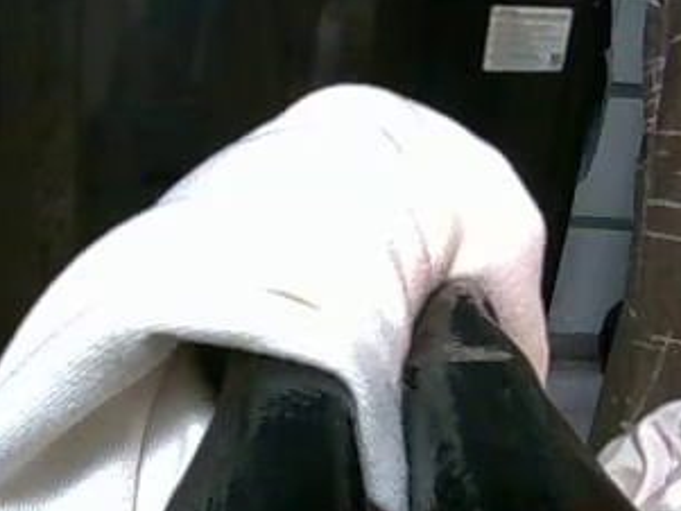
The surface at x=483, y=460 lies at roughly 2.6 inches from the camera.
The range from the camera to the surface at x=59, y=227 is 27.4 inches.
The thick white terry towel at x=238, y=304 lies at roughly 2.9 inches from the camera.
The surface at x=75, y=26 sits deeper in the scene than the surface at x=75, y=471, by 21.7 inches.
The distance between the lens and the surface at x=485, y=175 is 4.4 inches.
